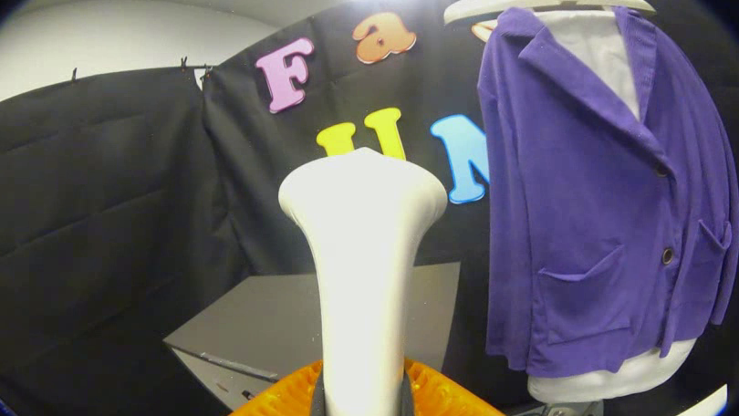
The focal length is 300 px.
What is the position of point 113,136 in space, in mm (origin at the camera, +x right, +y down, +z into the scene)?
(-919, -330, 762)

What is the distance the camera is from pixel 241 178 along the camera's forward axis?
1.09 metres

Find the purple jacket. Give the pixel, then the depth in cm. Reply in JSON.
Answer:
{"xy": [587, 202], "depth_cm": 28.6}

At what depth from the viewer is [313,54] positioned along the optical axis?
97.8 centimetres

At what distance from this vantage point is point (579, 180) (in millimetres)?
286

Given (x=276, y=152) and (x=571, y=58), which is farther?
(x=276, y=152)

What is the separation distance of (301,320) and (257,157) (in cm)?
84.7

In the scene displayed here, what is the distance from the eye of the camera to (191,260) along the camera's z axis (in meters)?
0.95

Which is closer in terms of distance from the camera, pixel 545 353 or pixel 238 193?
pixel 545 353

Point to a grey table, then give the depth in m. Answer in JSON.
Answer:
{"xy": [278, 322], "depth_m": 0.467}

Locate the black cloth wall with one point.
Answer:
(67,239)

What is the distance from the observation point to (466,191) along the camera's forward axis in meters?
0.88

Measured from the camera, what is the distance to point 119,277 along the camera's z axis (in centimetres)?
70.9

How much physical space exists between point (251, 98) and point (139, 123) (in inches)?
18.72

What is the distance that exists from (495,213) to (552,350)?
23.9cm

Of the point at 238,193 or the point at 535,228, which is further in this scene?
the point at 238,193

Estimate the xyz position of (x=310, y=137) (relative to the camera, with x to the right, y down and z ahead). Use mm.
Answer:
(-210, -296, 1045)

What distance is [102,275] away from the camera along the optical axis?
65.4 cm

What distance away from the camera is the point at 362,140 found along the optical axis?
982mm

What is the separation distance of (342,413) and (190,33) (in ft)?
7.24
